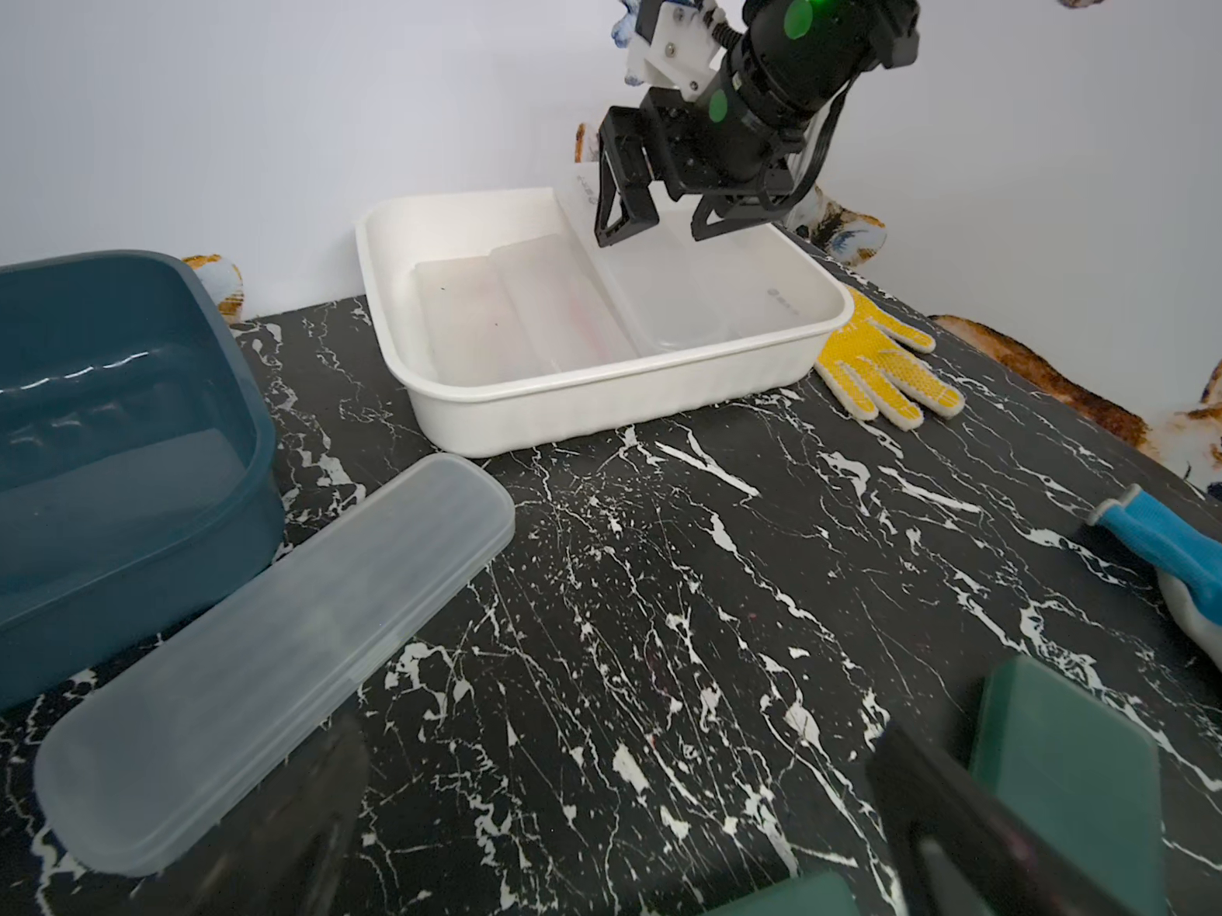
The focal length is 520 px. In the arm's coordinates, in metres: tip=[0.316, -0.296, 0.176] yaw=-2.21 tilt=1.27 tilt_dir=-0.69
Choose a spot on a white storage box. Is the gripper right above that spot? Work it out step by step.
White storage box: at (741, 286)
Where the gripper would land: (567, 899)
Offset right in the picture ≈ 0.115 m
Offset up in the picture ≈ 0.376 m
Picture right, in the arm's axes = (cos(yaw), sin(yaw)) = (cos(-2.21), sin(-2.21)) = (-0.597, -0.803)
Picture up, in the arm's axes = (-sin(yaw), cos(yaw)) = (0.803, -0.597)
Move = offset right · picture right + offset up · picture up = 0.115 · (-0.597, -0.803) + 0.376 · (0.803, -0.597) = (0.233, -0.317) m
New position = tip + move = (0.316, -0.296) + (0.233, -0.317) = (0.549, -0.613) m
Length of the move = √(0.233² + (-0.317)²) = 0.393 m
Lined up (within 0.02 m)? 0.393 ≥ 0.02, so no
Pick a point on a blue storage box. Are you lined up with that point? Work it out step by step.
Blue storage box: at (89, 509)
Where the gripper would land: (567, 899)
Offset right in the picture ≈ -0.278 m
Offset up in the picture ≈ 0.156 m
Picture right, in the arm's axes = (cos(yaw), sin(yaw)) = (cos(-2.21), sin(-2.21)) = (-0.597, -0.803)
Picture up, in the arm's axes = (-sin(yaw), cos(yaw)) = (0.803, -0.597)
Move = offset right · picture right + offset up · picture up = -0.278 · (-0.597, -0.803) + 0.156 · (0.803, -0.597) = (0.291, 0.130) m
New position = tip + move = (0.316, -0.296) + (0.291, 0.130) = (0.607, -0.166) m
Length of the move = √(0.291² + 0.130²) = 0.319 m
Lined up (within 0.02 m)? 0.319 ≥ 0.02, so no
